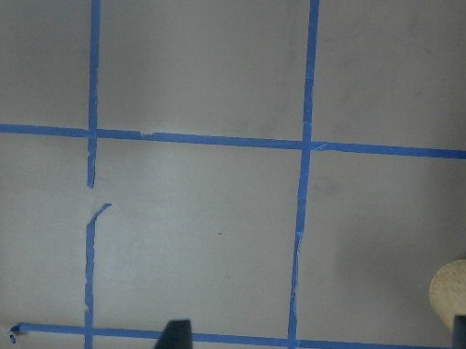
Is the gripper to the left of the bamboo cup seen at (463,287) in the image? Yes
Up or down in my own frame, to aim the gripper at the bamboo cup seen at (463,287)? down
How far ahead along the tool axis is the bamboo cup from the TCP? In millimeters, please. 277
